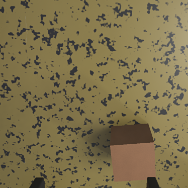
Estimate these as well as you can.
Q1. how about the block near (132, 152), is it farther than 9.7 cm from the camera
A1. yep

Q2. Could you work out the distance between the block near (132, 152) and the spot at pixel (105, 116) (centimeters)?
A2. 4.8

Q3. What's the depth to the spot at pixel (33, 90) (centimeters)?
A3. 21.4

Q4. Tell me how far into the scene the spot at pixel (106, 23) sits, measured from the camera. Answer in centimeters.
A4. 18.9

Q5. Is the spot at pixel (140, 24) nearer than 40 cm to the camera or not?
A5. yep

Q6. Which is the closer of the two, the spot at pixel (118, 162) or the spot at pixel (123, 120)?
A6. spot at pixel (118, 162)

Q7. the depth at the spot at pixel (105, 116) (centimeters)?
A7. 21.5

